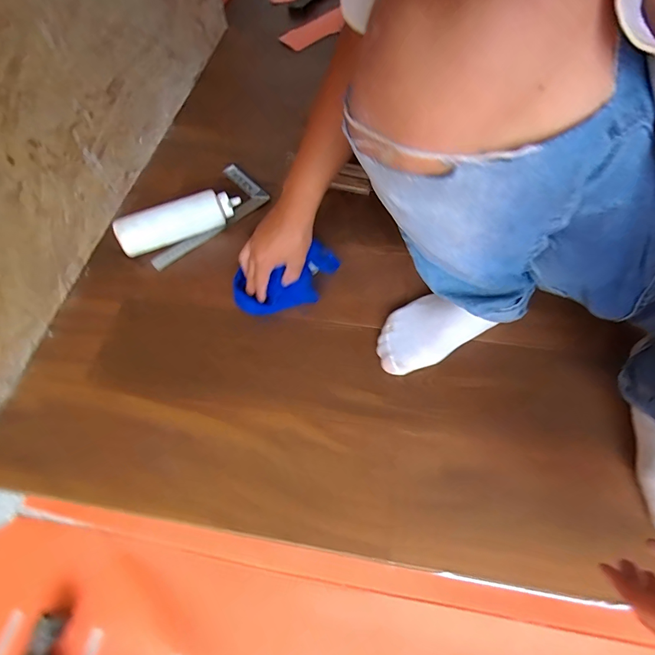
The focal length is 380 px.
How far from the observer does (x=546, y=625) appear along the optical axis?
411 millimetres

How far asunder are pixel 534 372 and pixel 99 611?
615mm

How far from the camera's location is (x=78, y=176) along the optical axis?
611mm

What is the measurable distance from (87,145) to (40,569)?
0.611 meters

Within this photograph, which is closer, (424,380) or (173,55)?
(424,380)

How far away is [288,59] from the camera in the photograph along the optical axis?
104.0cm

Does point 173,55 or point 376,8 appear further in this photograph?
point 173,55

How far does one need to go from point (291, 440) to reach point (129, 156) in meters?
0.625

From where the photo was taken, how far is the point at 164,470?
48.2cm

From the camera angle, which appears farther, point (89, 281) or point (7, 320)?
point (89, 281)

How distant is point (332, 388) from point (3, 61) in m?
0.588

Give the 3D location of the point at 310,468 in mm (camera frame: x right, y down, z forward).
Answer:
(-22, 181, 486)

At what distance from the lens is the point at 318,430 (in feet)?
1.684

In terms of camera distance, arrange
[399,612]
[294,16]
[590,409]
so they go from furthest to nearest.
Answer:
1. [294,16]
2. [590,409]
3. [399,612]

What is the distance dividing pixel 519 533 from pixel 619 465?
0.525 feet

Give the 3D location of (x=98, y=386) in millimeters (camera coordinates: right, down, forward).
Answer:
(-322, 84, 535)

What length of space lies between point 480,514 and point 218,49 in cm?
118.2

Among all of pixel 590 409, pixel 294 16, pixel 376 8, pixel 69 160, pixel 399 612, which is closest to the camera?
pixel 376 8

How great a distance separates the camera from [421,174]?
0.715ft

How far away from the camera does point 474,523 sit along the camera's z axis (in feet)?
1.486

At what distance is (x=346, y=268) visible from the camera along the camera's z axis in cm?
65.2

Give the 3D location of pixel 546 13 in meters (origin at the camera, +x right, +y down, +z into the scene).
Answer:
(0.094, -0.134, 0.162)

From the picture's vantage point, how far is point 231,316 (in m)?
0.594
